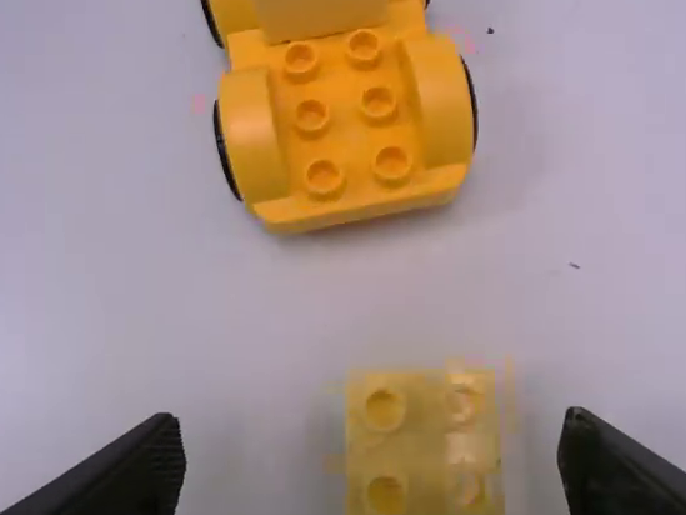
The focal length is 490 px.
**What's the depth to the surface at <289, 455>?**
It's roughly 11.9 centimeters from the lens.

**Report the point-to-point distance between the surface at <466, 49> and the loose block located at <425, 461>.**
Around 11.5 centimeters.

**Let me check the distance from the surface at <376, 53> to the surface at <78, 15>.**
Straight line: 10.3 centimeters.

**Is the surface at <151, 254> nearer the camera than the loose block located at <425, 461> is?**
Nope

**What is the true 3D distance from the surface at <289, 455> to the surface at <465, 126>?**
Best guess: 8.8 centimeters.

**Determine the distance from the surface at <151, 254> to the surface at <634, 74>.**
That's roughly 14.6 centimeters.

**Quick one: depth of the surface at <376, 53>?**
About 11.7 centimeters.

